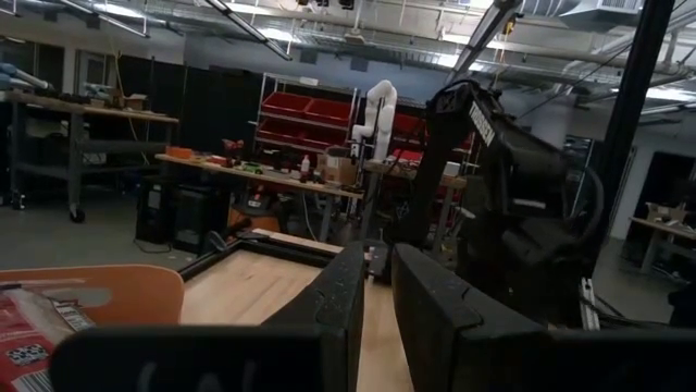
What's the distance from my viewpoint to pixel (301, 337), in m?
roughly 0.035 meters

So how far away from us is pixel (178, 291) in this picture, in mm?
roughly 387 millimeters

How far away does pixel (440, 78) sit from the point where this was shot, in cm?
roughly 501.9 centimeters

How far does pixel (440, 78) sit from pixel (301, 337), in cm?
roughly 543.5 centimeters

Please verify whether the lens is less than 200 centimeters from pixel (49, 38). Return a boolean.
false

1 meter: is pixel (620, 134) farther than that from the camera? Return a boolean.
false

